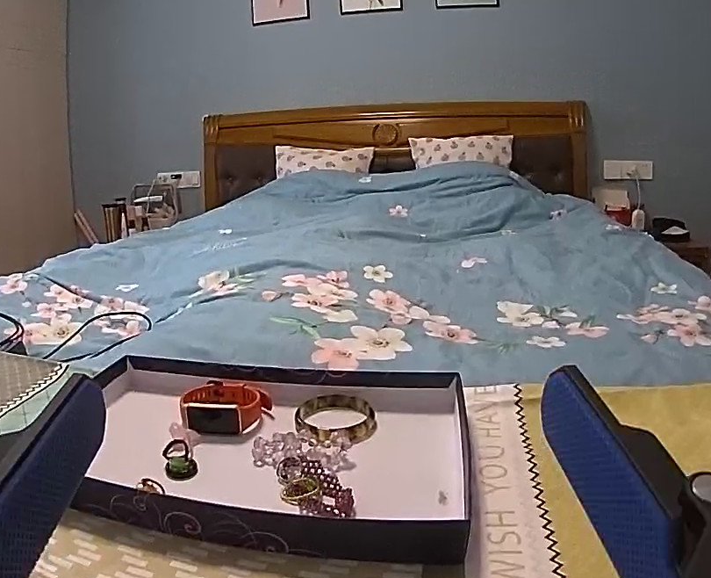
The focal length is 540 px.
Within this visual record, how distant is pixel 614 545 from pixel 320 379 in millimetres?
373

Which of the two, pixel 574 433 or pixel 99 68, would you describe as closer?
pixel 574 433

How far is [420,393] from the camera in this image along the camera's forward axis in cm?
43.1

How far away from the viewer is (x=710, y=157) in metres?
2.14

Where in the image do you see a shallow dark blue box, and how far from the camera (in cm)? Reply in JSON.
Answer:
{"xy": [264, 532], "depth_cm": 26.9}

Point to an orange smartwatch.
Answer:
[226,407]

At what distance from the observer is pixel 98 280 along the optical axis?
3.958 ft

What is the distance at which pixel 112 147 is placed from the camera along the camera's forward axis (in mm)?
2706

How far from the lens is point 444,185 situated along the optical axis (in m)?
2.01

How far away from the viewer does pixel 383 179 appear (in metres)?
2.13

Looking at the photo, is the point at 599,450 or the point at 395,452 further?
the point at 395,452

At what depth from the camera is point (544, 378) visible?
0.63 metres

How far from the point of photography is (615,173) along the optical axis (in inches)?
88.93

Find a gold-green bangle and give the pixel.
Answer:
[337,418]

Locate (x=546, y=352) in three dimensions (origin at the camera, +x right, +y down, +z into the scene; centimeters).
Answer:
(26.5, 9.2, 71.6)

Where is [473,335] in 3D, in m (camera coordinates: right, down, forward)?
(0.179, 0.073, 0.804)

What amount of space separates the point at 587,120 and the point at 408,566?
238.5 cm

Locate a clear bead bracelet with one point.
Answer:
[287, 444]

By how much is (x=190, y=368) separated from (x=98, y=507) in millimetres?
186

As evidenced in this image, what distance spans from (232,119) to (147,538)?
2.45 meters

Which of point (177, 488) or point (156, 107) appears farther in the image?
point (156, 107)
